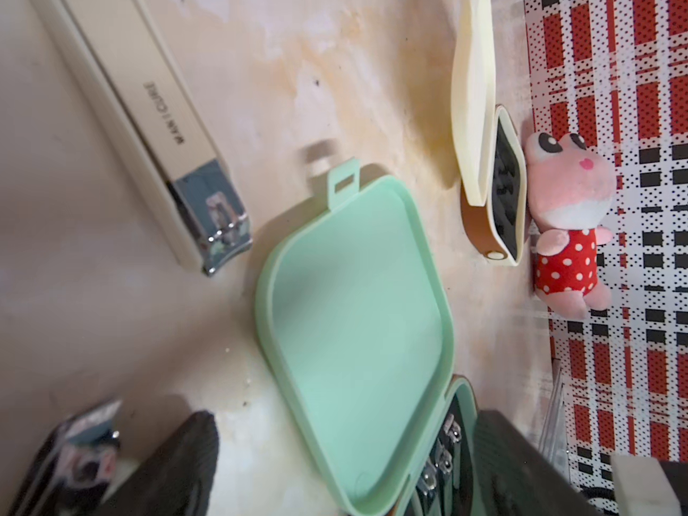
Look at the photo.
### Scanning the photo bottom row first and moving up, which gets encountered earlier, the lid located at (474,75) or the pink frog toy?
the pink frog toy

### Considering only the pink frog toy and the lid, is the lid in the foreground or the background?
the foreground

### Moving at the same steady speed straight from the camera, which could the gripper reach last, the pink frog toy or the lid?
the pink frog toy

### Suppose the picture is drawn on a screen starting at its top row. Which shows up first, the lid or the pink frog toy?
the lid

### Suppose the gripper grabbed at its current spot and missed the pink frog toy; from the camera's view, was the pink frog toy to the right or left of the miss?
right

